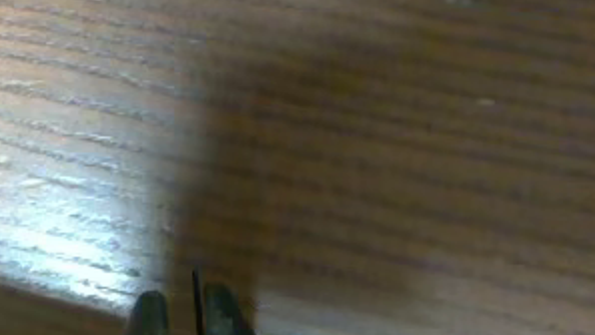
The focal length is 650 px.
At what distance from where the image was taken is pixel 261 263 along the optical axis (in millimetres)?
117

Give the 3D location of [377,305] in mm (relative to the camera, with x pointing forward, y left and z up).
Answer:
(119, -13, -23)

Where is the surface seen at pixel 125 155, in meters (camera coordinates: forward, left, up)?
(0.113, 0.031, 0.002)

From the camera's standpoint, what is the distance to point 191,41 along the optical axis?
0.11m

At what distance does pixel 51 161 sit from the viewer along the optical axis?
0.11m

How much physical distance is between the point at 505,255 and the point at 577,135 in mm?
23

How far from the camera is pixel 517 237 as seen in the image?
0.12m

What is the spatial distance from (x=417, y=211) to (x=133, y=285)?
0.05m

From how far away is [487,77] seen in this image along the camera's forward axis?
0.376ft

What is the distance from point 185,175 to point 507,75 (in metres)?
0.06

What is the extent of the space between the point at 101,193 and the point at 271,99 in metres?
0.04

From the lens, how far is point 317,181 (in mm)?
115

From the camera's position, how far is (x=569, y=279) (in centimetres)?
12.0

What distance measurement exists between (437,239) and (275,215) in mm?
27

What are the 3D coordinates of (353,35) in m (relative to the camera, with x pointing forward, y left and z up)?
(0.113, -0.009, 0.022)

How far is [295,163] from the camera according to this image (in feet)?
0.38

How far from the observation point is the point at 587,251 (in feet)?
0.39
